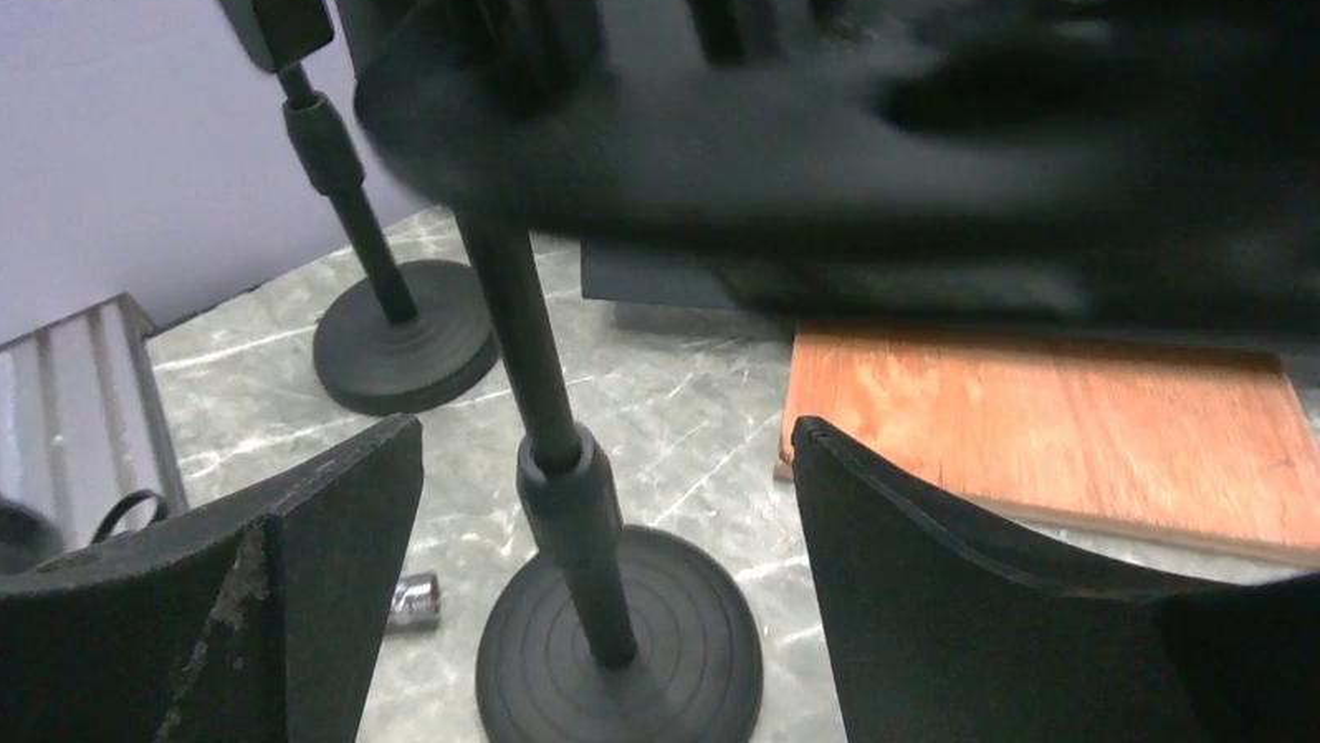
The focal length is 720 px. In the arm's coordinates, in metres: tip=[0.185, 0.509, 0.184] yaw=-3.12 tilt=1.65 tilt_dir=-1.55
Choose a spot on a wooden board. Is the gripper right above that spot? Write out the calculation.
Wooden board: at (1137, 441)
Where the gripper would land: (604, 432)
Offset right in the image ≈ 0.207 m
Offset up in the image ≈ 0.097 m
Image right, in the arm's axes = (cos(yaw), sin(yaw)) = (cos(-3.12), sin(-3.12)) = (-1.000, -0.022)
Image up, in the arm's axes = (-sin(yaw), cos(yaw)) = (0.022, -1.000)
Move = offset right × image right + offset up × image up = 0.207 × (-1.000, -0.022) + 0.097 × (0.022, -1.000) = (-0.205, -0.102) m
Goal = tip + move = (0.185, 0.509) + (-0.205, -0.102) = (-0.020, 0.407) m
Distance to move = √((-0.205)² + (-0.102)²) = 0.229 m
Lined up (within 0.02 m)? 0.229 ≥ 0.02, so no
